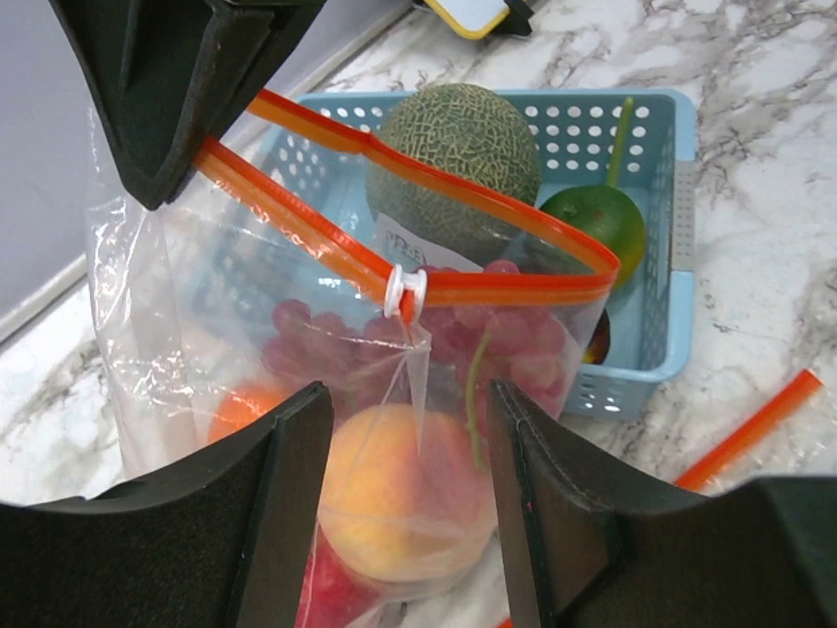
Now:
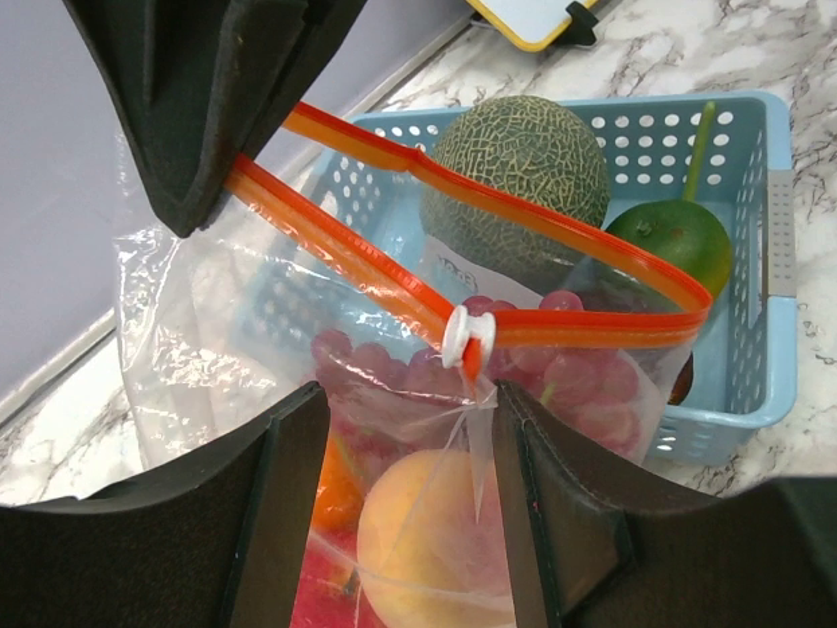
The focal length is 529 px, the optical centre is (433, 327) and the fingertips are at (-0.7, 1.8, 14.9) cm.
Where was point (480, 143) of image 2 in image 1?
[422, 127]
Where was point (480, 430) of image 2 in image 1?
[419, 375]
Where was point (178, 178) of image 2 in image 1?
[149, 156]
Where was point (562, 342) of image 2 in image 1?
[493, 300]
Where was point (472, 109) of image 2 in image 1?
[415, 94]
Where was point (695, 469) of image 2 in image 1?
[611, 425]
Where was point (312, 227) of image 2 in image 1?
[272, 202]
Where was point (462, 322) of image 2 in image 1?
[398, 275]
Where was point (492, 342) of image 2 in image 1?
[424, 293]
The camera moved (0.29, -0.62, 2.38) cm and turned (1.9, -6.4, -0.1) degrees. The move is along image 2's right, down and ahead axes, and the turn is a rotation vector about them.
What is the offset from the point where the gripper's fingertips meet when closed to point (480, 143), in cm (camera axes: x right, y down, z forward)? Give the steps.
Same point in image 1: (422, 127)
Lens distortion: small
With the camera's turn undone = (422, 127) rotated by (-1.9, 6.4, 0.1) degrees = (481, 146)
Disparity in y = 146 − 143 = 3 px, too small to triangulate
Depth ≈ 28.7 cm
Right of the camera = (x − centre x) × depth ÷ focal length = (480 − 433) × 28.7 ÷ 529 = 2.5 cm
Down from the camera = (y − centre y) × depth ÷ focal length = (143 − 327) × 28.7 ÷ 529 = -10.0 cm
Offset = (right, down, depth) − fingertips = (2.5, -10.0, 28.7) − (-0.7, 1.8, 14.9) = (3.2, -11.8, 13.8) cm
If I closed now, would that point be between the fingertips? no
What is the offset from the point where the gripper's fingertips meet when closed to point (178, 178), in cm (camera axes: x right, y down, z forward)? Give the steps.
Same point in image 1: (149, 156)
Lens distortion: small
With the camera's turn undone = (149, 156) rotated by (-1.9, 6.4, 0.1) degrees = (224, 183)
Disparity in x = 224 − 178 = 46 px
Pixels from centre = 224 − 433 = -209 px
Depth = (focal length × move right − pixels from centre × move ahead) ÷ disparity = (529 × 0.29 − (-209) × 2.38) ÷ 46 = (153.41 − (-497.42)) ÷ 46 = 650.83 ÷ 46 = 14.1 cm
Right of the camera = (x − centre x) × depth ÷ focal length = (178 − 433) × 14.1 ÷ 529 = -6.8 cm
Down from the camera = (y − centre y) × depth ÷ focal length = (178 − 327) × 14.1 ÷ 529 = -4.0 cm
Offset = (right, down, depth) − fingertips = (-6.8, -4.0, 14.1) − (-0.7, 1.8, 14.9) = (-6.1, -5.8, -0.8) cm
If I closed now, would that point be between the fingertips? no
